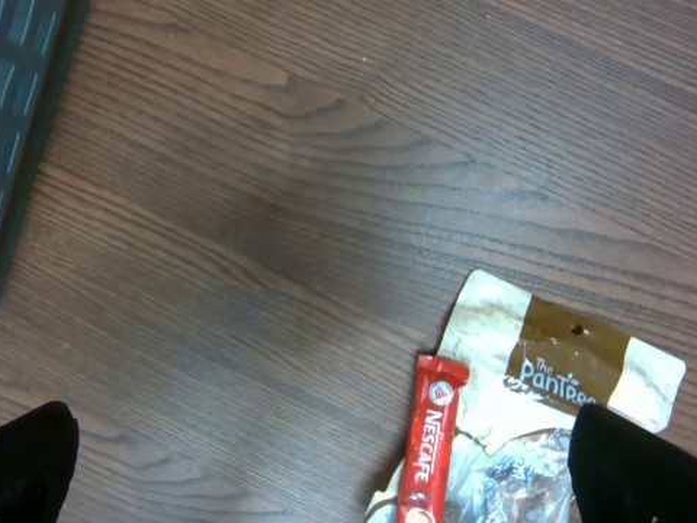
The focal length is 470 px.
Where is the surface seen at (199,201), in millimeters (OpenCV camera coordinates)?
(-102, -41, 317)

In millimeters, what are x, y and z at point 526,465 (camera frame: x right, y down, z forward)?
(117, 135, 317)

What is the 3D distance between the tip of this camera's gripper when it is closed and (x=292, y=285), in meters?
0.232

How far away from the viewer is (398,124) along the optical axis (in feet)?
1.018

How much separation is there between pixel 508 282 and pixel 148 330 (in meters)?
0.252

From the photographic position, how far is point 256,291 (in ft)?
1.066

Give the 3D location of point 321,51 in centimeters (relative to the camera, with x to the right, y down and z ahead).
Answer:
(-1.8, -13.6, 30.5)

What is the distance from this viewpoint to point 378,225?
319 mm

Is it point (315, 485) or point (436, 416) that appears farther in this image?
point (315, 485)

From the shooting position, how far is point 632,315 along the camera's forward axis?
1.064ft

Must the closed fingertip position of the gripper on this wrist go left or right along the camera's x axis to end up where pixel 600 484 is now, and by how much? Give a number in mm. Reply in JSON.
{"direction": "right", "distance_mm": 50}

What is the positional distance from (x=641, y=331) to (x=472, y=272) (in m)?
0.119

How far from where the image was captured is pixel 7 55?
0.233 meters

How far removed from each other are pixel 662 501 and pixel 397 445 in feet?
0.940

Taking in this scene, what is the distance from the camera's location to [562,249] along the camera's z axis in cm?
31.9

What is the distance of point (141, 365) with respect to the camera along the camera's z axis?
333 mm

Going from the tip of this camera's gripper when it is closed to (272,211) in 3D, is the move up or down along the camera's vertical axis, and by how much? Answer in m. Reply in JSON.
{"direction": "up", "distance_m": 0.068}

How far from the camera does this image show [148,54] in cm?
30.5

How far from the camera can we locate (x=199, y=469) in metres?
0.343

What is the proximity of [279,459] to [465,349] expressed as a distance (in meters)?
0.156

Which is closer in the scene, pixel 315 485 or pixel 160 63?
pixel 160 63

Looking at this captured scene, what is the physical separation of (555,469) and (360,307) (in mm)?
166

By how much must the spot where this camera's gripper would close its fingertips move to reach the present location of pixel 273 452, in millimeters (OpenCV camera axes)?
(-48, 105, 245)

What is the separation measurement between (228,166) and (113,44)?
4.39 inches
